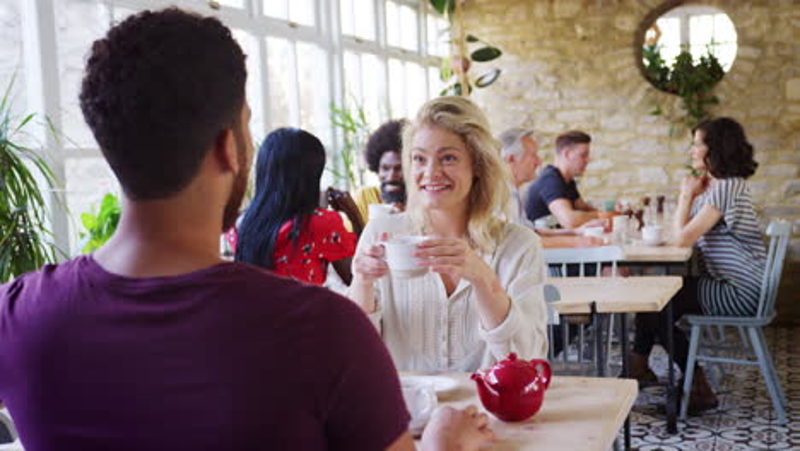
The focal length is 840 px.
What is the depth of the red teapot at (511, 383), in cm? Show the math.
Edges: (470, 378), (551, 378)
Real span ≈ 14.9 cm
Apparent span = 551 − 470 = 81 px
Depth = focal length × real span / apparent span = 840 × 14.9 / 81 = 154.5 cm
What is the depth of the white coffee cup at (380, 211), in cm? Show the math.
Edges: (368, 216), (397, 208)
Real span ≈ 10.8 cm
Apparent span = √((397 − 368)² + (216 − 208)²) = 30 px
Depth = focal length × real span / apparent span = 840 × 10.8 / 30 = 302.4 cm
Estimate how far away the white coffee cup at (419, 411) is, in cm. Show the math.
Edges: (407, 380), (417, 436)
Real span ≈ 10.4 cm
Apparent span = √((417 − 407)² + (436 − 380)²) = 57 px
Depth = focal length × real span / apparent span = 840 × 10.4 / 57 = 153.3 cm
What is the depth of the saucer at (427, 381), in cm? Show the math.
Edges: (403, 383), (461, 384)
Real span ≈ 12.1 cm
Apparent span = √((461 − 403)² + (384 − 383)²) = 58 px
Depth = focal length × real span / apparent span = 840 × 12.1 / 58 = 175.2 cm
